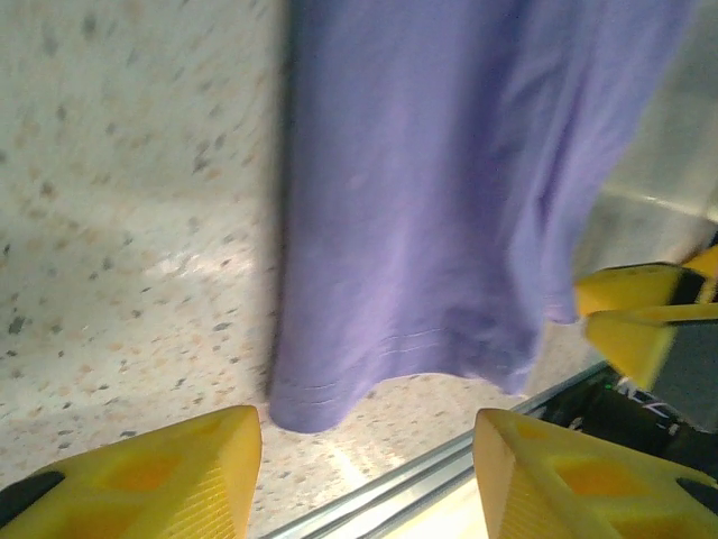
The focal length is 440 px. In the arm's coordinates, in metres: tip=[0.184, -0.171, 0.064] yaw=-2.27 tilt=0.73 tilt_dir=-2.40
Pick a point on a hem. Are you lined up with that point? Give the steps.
Hem: pixel (336, 393)
Spot straight below the gripper: (245, 314)
Offset right in the picture ≈ 0.017 m
Offset up in the picture ≈ -0.028 m
Picture right, in the arm's axes = (cos(yaw), sin(yaw)) = (cos(-2.27), sin(-2.27)) = (-0.644, -0.765)
Picture up, in the arm's axes = (-sin(yaw), cos(yaw)) = (0.765, -0.644)
Move = offset right × picture right + offset up × picture up = 0.017 × (-0.644, -0.765) + (-0.028) × (0.765, -0.644) = (-0.032, 0.005) m
New position = tip + move = (0.184, -0.171) + (-0.032, 0.005) = (0.152, -0.166) m
Distance to move = √((-0.032)² + 0.005²) = 0.032 m
Lined up (within 0.02 m)? 0.032 ≥ 0.02, so no
